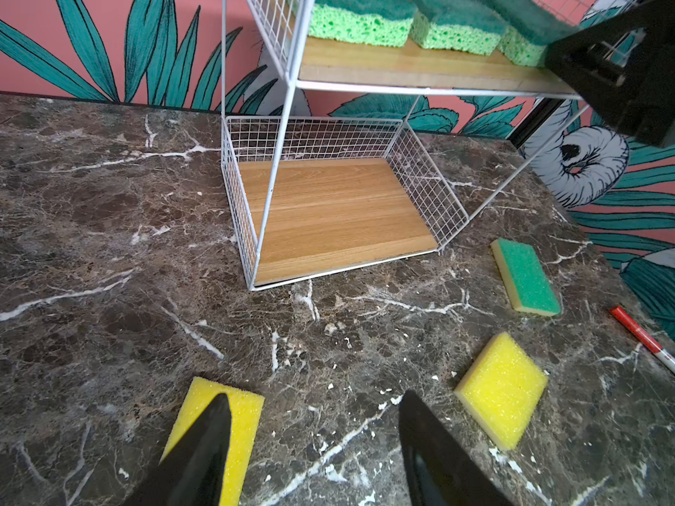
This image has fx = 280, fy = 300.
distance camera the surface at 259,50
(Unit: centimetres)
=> 45.3 centimetres
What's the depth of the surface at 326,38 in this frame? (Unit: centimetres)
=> 16.5 centimetres
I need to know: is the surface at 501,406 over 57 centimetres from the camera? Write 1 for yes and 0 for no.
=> 0
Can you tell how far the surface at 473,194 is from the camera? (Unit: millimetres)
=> 592 millimetres
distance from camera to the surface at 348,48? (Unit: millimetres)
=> 168 millimetres
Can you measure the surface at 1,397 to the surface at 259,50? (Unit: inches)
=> 20.1 inches
